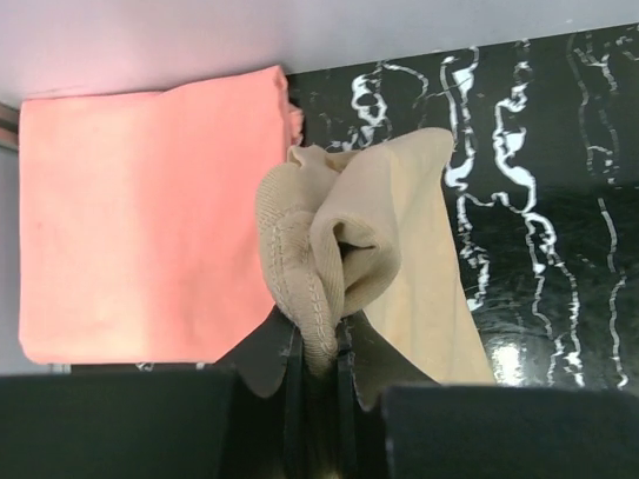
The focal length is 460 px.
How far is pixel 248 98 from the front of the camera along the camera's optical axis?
1.147ft

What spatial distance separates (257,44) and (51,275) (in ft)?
0.78

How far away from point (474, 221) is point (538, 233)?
4.7 cm

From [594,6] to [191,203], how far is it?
0.32m

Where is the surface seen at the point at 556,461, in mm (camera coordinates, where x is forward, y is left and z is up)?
(30, -16, -15)

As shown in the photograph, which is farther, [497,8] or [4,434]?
[497,8]

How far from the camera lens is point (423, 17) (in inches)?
12.08

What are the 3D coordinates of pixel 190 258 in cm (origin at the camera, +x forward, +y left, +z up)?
(35.2, 9.8, -1.4)

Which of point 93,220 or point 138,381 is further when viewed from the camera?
point 93,220

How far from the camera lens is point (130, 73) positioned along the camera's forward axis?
34.8 centimetres

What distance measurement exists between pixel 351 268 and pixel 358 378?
2.55 inches

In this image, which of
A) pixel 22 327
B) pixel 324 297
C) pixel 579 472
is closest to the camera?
pixel 579 472

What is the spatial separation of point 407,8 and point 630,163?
0.20 meters

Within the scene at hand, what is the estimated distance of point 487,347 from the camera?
33.5 centimetres

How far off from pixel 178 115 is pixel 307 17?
130mm

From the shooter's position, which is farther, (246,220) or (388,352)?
(246,220)

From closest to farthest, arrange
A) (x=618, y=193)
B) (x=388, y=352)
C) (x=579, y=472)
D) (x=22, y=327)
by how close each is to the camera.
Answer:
(x=579, y=472), (x=388, y=352), (x=618, y=193), (x=22, y=327)

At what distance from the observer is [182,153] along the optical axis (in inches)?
14.05

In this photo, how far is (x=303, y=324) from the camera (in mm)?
117

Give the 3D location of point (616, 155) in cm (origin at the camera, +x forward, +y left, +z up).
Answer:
(32.9, -21.8, 6.1)

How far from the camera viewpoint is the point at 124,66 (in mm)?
337

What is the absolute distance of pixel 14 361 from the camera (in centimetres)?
38.8

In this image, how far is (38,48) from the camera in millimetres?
304
